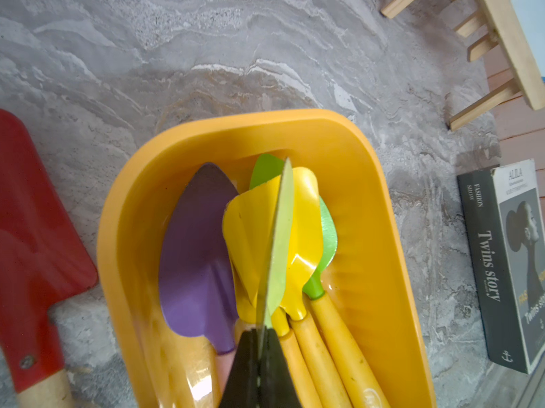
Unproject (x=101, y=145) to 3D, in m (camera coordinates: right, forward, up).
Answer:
(-0.100, 0.128, 0.032)

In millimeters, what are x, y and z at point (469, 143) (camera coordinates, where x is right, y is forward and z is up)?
(317, 395, 91)

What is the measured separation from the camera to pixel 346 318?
20.5 cm

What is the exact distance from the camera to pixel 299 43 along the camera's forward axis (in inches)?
8.51

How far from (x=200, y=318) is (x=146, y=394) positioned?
5.9 centimetres

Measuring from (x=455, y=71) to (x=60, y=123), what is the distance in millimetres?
506

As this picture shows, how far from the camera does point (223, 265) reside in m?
0.138

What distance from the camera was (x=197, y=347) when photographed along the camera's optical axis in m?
0.143

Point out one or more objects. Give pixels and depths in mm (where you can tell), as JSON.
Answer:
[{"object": "light-green shovel", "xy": [282, 229]}, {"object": "storage box", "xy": [380, 197], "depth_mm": 160}]

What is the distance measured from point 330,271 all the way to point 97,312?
0.170 m

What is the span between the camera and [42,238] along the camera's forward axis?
0.105 metres

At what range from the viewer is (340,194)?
0.613 ft

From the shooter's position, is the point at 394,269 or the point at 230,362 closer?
the point at 230,362

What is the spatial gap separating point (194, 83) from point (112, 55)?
4.9 cm

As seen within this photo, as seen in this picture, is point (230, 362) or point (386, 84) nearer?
point (230, 362)

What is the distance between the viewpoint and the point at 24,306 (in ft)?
0.322

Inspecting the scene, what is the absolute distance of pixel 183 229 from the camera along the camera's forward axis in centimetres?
12.5

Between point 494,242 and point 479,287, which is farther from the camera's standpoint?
point 479,287
